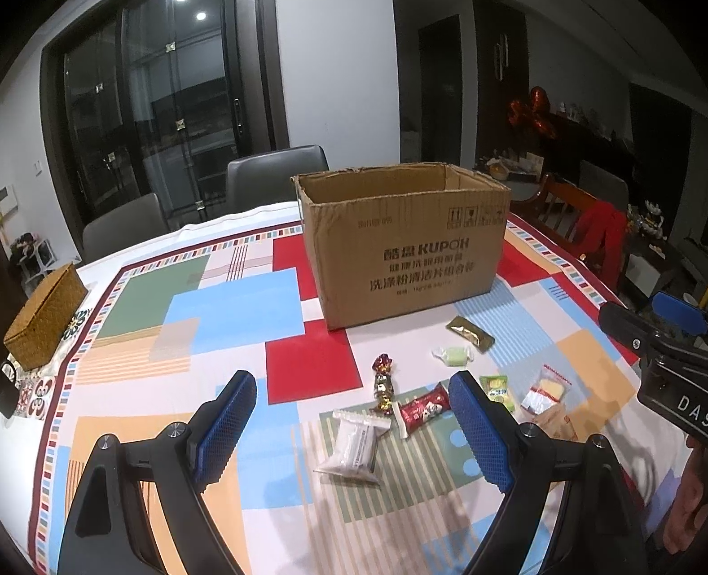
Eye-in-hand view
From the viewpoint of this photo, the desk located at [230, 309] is 0.36m away.
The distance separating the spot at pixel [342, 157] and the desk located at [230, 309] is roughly 1.22m.
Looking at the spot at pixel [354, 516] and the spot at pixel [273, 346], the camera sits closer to the spot at pixel [354, 516].
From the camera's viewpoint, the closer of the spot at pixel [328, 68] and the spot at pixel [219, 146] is the spot at pixel [328, 68].
